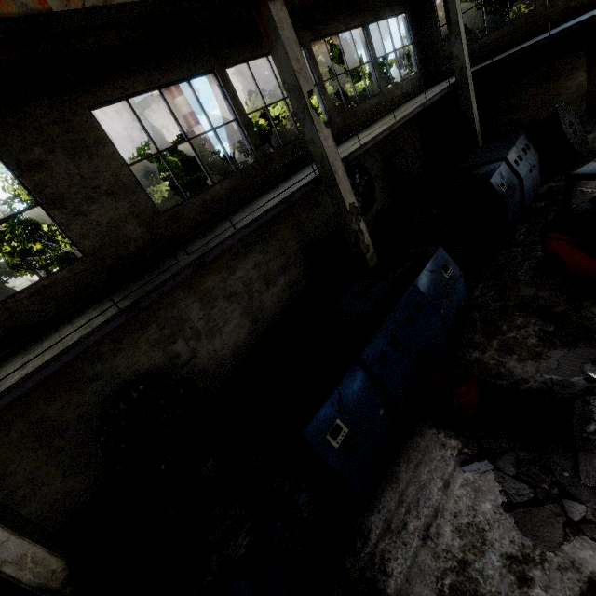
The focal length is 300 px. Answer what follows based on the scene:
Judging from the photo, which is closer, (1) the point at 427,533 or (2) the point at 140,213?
(1) the point at 427,533

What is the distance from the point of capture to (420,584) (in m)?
3.75

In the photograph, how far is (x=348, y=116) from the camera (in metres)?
12.2

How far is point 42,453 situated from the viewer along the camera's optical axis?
6473 mm

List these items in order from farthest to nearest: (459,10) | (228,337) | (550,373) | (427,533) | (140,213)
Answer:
(459,10) > (228,337) > (140,213) > (550,373) > (427,533)

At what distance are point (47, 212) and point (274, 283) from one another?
614cm

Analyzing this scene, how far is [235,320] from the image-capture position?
938cm

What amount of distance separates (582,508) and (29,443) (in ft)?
31.5

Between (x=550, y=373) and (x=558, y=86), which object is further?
(x=558, y=86)

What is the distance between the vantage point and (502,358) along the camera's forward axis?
19.0 ft

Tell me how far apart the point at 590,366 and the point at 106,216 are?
10026mm

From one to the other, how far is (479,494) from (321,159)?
24.3 ft

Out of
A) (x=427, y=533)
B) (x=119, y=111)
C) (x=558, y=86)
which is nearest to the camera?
(x=427, y=533)

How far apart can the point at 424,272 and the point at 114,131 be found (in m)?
77.9

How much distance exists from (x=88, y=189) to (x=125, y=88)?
2.61 m

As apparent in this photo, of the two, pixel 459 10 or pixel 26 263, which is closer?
pixel 26 263

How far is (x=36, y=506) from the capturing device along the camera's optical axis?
6465mm

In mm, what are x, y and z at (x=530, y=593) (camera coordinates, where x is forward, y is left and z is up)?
(3312, -2583, -3287)

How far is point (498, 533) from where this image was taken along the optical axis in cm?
382

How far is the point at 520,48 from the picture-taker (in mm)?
11703

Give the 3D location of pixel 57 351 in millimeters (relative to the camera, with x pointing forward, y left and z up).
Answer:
(4648, 3755, -835)

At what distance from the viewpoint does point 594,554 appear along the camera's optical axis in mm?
3338

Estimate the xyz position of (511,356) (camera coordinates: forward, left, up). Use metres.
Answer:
(5.74, -4.12, -1.12)
